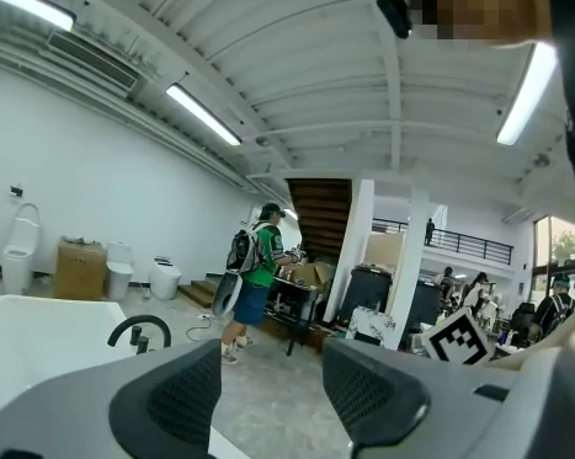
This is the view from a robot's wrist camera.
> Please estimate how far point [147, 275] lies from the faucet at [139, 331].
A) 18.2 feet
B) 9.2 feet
B) 9.2 feet
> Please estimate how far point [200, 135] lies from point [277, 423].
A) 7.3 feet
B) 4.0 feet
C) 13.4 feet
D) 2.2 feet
C) 13.4 feet
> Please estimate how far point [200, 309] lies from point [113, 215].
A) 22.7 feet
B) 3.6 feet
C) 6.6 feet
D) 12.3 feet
C) 6.6 feet
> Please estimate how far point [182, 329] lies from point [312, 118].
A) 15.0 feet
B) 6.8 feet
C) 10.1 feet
C) 10.1 feet
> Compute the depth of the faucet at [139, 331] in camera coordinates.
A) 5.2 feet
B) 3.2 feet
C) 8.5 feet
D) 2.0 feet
D) 2.0 feet
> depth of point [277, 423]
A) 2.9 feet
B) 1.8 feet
A) 2.9 feet
